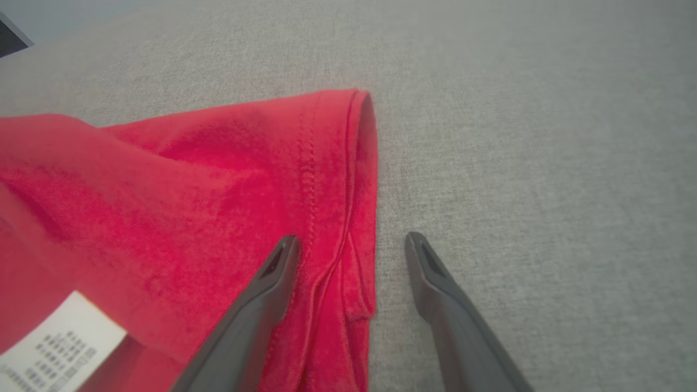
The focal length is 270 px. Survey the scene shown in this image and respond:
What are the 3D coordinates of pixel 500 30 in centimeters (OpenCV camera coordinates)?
(8.9, -10.9, 15.3)

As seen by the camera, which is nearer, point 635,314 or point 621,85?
point 635,314

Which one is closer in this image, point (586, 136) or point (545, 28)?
point (586, 136)

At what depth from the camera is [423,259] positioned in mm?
90

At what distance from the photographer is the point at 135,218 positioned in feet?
0.356

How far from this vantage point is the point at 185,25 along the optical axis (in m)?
0.221

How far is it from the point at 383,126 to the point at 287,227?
0.066 metres

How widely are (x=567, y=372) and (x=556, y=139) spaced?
0.297 ft

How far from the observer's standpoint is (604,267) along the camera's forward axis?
0.089 meters

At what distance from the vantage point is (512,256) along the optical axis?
3.74 inches

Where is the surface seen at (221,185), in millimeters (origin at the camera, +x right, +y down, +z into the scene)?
(-52, -13, 110)

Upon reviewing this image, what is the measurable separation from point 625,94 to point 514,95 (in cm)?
5.1

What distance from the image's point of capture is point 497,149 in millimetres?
114

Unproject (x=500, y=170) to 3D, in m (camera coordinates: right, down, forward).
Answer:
(0.062, -0.020, 0.110)

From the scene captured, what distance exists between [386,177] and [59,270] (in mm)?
145

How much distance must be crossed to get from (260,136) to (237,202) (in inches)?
1.10

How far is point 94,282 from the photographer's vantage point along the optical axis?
0.104 metres

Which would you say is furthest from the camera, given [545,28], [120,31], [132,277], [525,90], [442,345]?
[120,31]

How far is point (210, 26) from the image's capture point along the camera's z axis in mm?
211

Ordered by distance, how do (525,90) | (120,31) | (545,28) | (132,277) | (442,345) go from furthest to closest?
(120,31) > (545,28) > (525,90) > (132,277) > (442,345)

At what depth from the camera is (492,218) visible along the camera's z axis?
10.2cm

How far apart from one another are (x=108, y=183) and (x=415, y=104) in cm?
14.0
